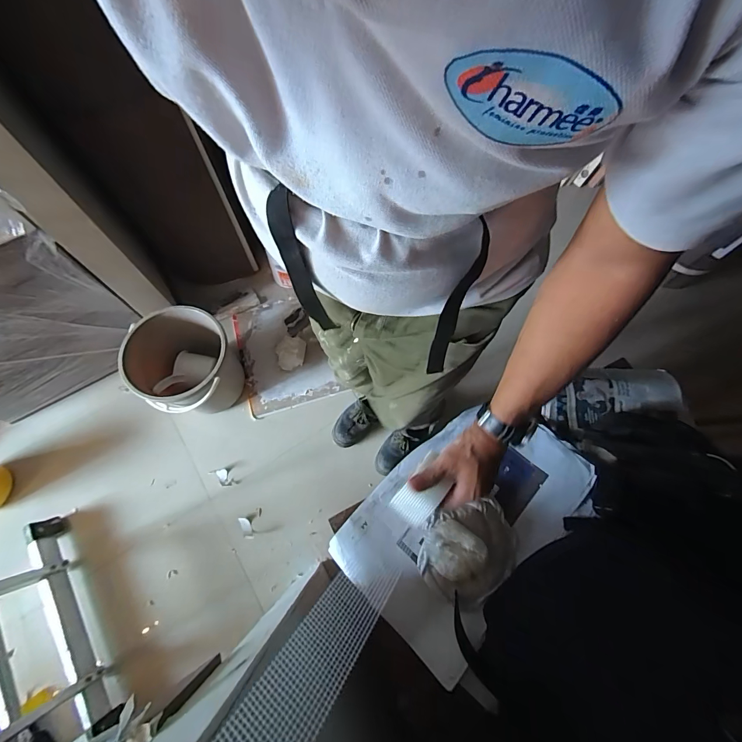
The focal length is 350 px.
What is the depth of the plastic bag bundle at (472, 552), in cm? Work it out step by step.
Edge pixels: (470, 501), (469, 607)
Real size: about 20.2 cm
Apparent size = sqrt((470 - 469)^2 + (607 - 501)^2) = 106 px
Depth = focal length * real size / apparent size = 350 * 20.2 / 106 = 66.7 cm
